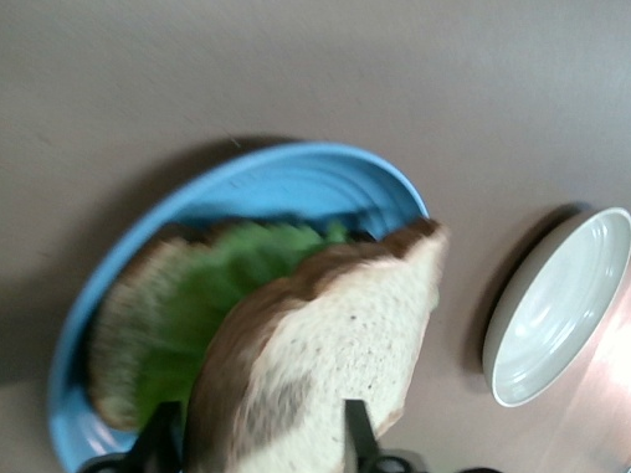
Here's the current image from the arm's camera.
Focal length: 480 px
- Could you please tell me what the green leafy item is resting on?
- It is resting on a slice of bread on the blue plate.
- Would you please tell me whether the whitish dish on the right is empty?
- Yes, it looks empty.
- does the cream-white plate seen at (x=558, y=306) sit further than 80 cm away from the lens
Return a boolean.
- false
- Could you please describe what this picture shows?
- A black gripper is at a slice of bread above a blue plate holding another slice of bread and a green lettuce leaf, with an empty whitish dish nearby on a plain surface.
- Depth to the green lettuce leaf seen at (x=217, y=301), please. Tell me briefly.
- About 18.2 cm from the camera.
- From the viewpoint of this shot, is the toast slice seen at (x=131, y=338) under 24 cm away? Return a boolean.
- true
